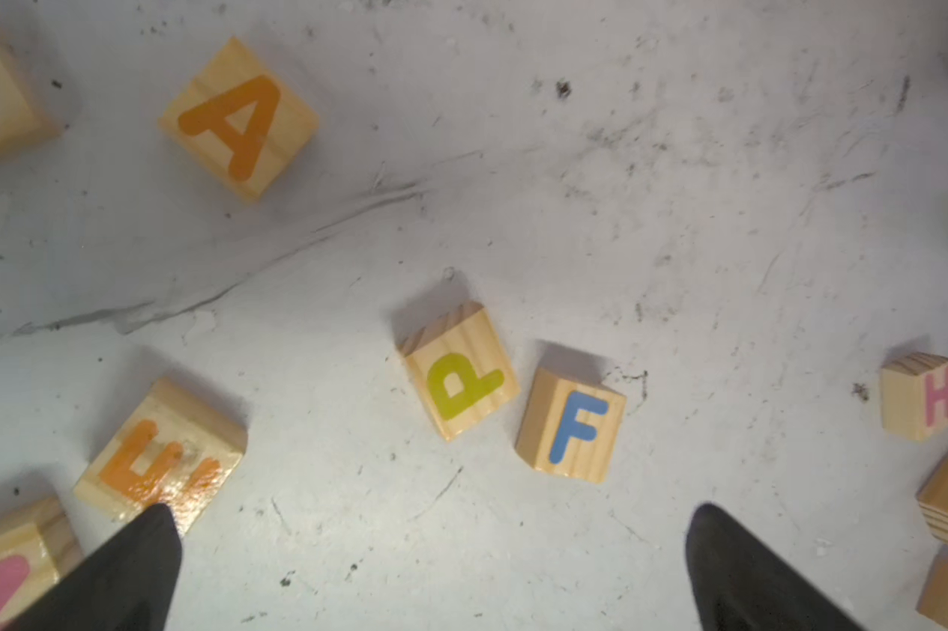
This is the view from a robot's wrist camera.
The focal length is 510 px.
Question: pointing line of jaws within 34 mm of the pale-wood orange-E block @ (174, 452)
1. Yes
2. No
Answer: 2

Question: How far forward until the jaws are level with the pale-wood orange-E block @ (174, 452)?
1. 34 mm
2. 19 mm
Answer: 1

